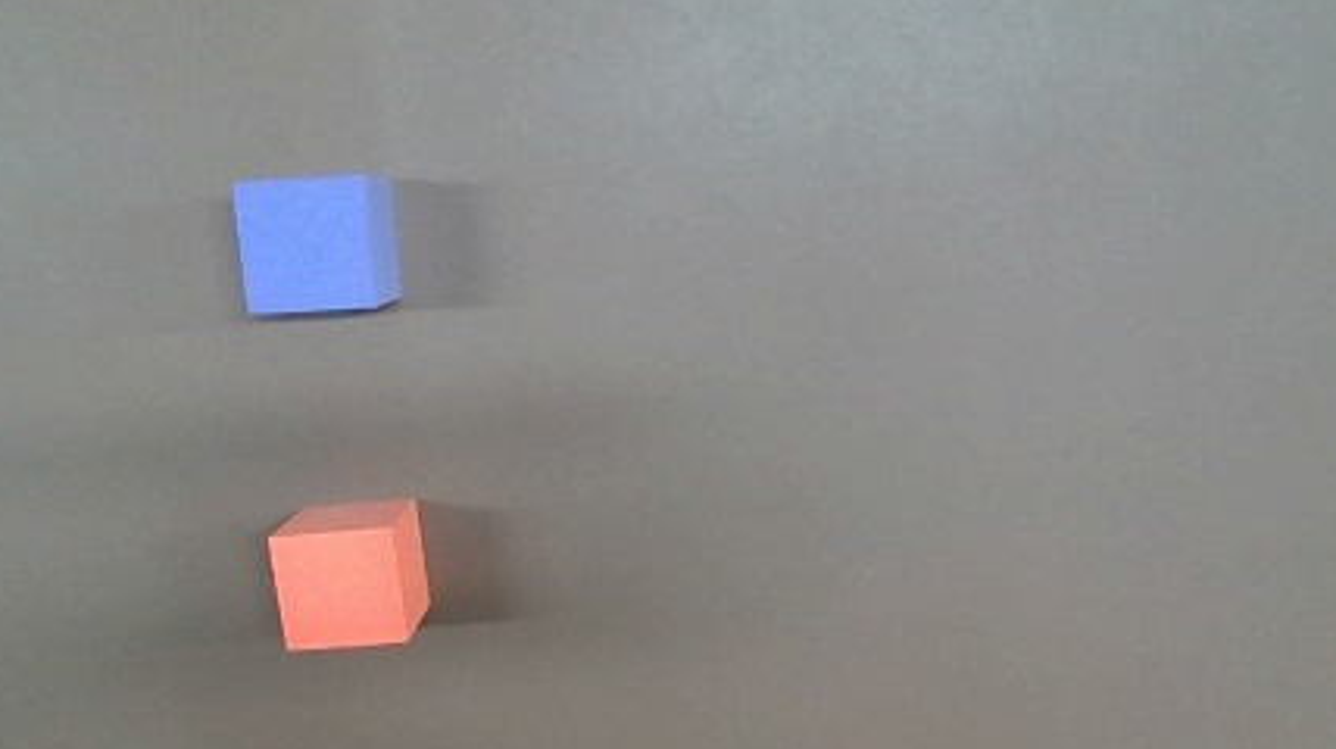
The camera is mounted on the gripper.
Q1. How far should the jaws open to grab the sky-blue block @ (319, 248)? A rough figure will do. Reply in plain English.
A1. 0.07 meters, roughly.

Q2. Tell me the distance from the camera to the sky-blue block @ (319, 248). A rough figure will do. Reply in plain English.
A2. 0.55 meters or so.

